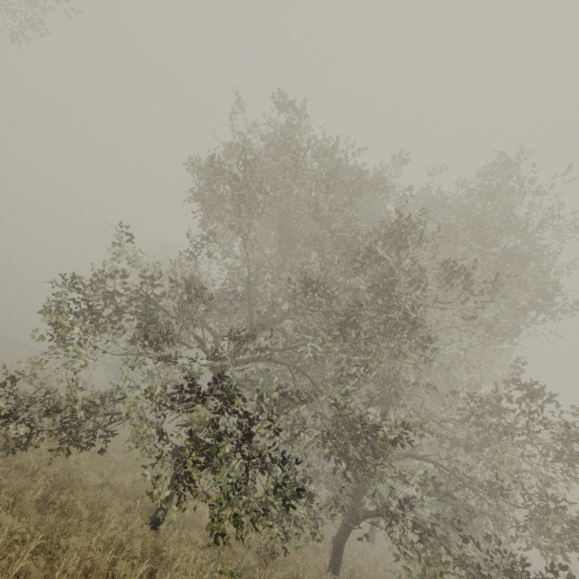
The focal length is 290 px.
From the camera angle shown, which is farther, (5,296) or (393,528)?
(5,296)

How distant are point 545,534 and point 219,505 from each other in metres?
9.21

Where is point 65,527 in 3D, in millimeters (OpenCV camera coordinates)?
(-4499, 4789, 5816)

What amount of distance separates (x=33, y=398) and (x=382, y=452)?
937 centimetres

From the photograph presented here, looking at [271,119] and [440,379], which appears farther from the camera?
[440,379]

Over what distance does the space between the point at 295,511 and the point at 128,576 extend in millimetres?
3990

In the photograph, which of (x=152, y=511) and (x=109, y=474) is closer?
(x=152, y=511)

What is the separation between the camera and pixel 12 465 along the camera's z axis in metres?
7.97

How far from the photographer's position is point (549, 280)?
392 inches

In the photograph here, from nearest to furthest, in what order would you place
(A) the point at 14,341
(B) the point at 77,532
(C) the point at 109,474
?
(B) the point at 77,532
(C) the point at 109,474
(A) the point at 14,341

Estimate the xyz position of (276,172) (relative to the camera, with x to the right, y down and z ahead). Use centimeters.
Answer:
(-48, -432, 1067)

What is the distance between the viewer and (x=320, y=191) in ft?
30.2

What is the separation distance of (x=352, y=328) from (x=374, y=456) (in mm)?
3314

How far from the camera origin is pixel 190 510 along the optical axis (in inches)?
188

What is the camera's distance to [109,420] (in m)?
8.90

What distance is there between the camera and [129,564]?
581 cm

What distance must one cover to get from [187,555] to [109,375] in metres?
24.2

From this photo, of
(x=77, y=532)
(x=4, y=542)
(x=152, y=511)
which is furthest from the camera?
(x=152, y=511)

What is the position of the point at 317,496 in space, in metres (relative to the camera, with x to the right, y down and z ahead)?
(0.83, 6.00, 8.41)

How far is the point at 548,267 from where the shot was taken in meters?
10.1

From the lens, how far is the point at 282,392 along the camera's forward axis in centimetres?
732

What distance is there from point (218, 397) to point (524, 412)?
26.2 ft
